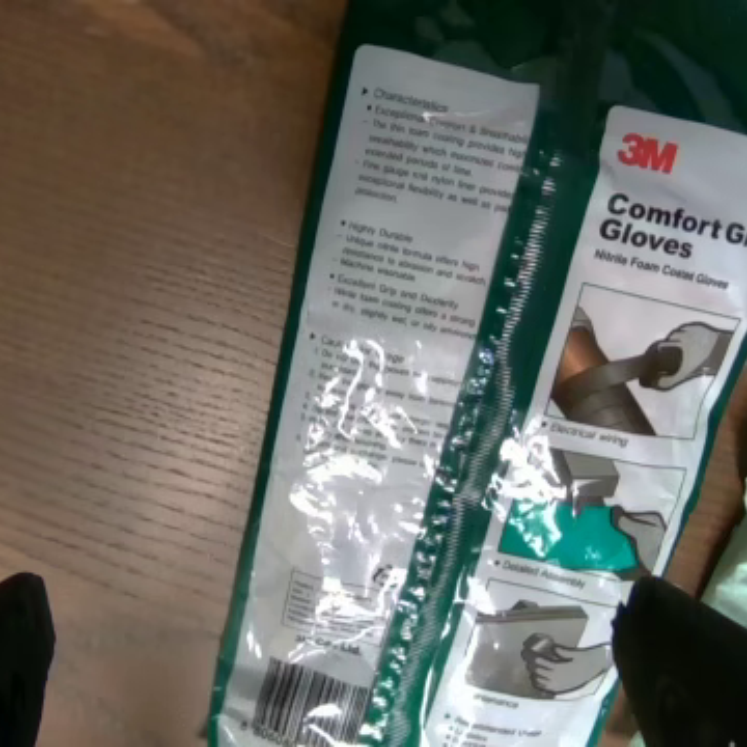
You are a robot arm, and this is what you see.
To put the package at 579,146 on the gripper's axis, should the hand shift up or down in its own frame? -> up
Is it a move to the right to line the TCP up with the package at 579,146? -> yes
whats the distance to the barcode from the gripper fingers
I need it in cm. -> 15.5 cm
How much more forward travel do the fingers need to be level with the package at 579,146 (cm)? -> 11.5 cm
